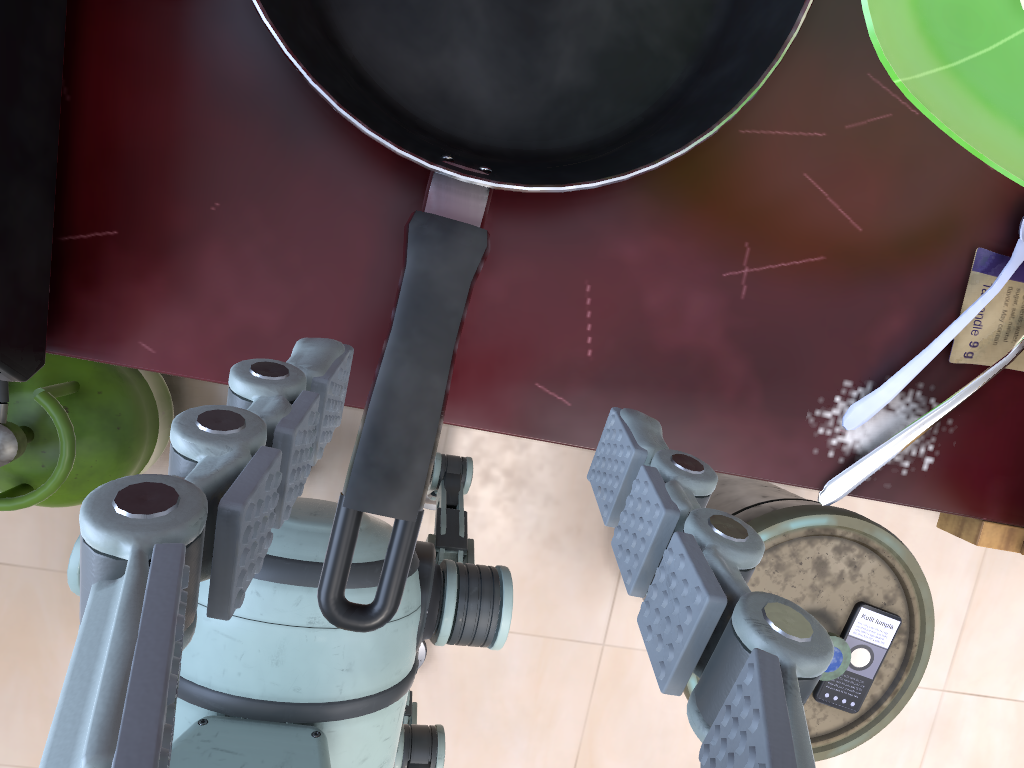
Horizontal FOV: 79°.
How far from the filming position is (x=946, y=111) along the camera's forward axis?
0.19m

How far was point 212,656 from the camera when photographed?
1.840 feet

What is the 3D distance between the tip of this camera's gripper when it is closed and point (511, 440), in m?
1.07

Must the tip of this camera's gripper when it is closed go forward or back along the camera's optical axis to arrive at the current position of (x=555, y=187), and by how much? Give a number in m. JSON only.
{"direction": "forward", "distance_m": 0.096}

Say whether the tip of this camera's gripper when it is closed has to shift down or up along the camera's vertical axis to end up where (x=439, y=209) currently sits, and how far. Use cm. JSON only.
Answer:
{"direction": "up", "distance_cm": 8.2}

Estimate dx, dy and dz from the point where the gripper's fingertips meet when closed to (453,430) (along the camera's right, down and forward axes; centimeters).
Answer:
(-10.4, 7.5, 104.9)

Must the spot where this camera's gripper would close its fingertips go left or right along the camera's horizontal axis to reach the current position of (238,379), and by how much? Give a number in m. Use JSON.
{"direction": "left", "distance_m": 0.045}

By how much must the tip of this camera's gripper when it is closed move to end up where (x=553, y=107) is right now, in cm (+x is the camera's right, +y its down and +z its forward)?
(2.8, -14.0, 13.6)

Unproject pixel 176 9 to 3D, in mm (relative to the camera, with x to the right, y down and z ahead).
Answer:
(-143, -160, 266)

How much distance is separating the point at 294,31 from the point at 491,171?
3.58 inches

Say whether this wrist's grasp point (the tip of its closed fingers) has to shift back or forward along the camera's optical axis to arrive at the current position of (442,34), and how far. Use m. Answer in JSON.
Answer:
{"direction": "forward", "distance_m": 0.127}

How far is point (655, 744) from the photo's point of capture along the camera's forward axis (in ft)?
4.39

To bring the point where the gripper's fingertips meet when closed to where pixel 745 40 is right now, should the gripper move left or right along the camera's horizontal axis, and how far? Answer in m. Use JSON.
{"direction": "right", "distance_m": 0.109}

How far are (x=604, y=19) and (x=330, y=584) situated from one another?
269mm

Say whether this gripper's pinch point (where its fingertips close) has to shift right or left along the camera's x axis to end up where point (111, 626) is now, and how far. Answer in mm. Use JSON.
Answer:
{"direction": "left", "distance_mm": 37}

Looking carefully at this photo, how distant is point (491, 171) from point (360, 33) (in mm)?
89

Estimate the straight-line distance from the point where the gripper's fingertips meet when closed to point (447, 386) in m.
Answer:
0.10

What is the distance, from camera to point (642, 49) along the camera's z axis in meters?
0.28

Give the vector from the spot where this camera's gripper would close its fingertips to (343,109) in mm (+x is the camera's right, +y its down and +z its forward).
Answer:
(-54, -117, 84)

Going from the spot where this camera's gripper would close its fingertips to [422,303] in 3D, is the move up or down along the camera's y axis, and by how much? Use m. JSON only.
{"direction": "up", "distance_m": 0.045}
